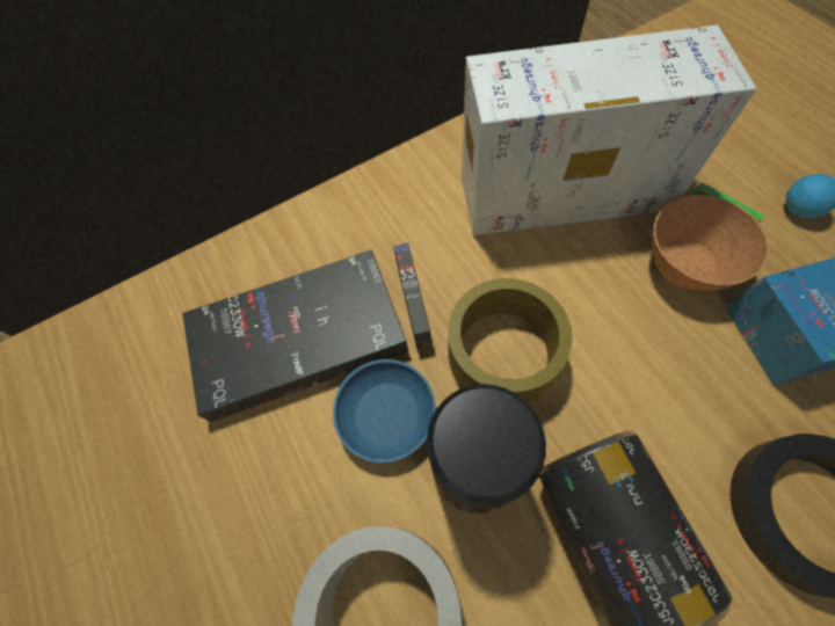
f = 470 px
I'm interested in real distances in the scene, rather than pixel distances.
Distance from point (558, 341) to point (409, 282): 5.2 in
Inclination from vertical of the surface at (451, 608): 90°
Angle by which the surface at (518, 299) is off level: 90°
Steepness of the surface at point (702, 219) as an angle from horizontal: 65°
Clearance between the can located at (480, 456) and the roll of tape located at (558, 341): 0.7 in
